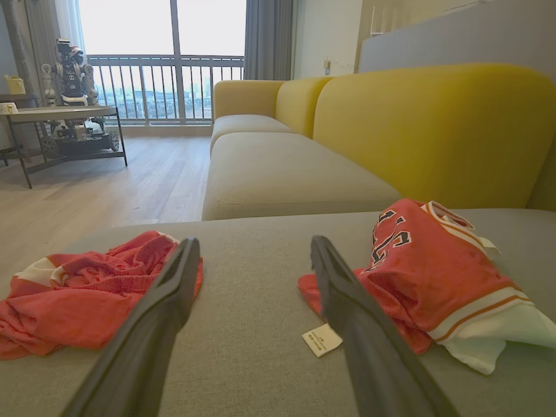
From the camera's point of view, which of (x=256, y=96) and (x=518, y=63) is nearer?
(x=518, y=63)

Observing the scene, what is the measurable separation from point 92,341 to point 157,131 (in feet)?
12.580

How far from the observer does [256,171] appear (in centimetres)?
90.1

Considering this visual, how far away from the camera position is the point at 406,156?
0.874m

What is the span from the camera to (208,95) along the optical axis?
3690mm

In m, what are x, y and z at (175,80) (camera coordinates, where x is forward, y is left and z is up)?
(3.554, 1.307, 1.640)

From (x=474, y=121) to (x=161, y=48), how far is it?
12.319 feet

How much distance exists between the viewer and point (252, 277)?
357 mm

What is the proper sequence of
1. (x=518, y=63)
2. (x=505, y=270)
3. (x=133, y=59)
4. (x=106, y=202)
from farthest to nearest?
(x=133, y=59) > (x=106, y=202) > (x=518, y=63) > (x=505, y=270)

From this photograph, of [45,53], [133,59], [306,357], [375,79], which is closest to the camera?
[306,357]

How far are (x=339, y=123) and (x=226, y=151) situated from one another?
1.778 feet

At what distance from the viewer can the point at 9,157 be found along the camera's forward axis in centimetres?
219.1

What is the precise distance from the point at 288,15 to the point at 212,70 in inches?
42.85

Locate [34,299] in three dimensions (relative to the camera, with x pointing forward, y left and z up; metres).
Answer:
(0.261, 0.250, -0.093)

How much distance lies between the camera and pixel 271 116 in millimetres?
2825

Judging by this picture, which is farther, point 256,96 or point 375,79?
point 256,96

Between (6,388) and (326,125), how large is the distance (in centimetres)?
151.6

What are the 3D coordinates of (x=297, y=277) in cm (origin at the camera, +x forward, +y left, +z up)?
(36.0, -2.5, -8.7)

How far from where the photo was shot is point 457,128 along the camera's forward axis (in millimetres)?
727

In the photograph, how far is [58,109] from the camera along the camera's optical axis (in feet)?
6.660

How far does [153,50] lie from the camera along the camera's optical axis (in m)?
3.411

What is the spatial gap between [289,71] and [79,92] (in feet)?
7.576

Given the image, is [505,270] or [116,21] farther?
[116,21]
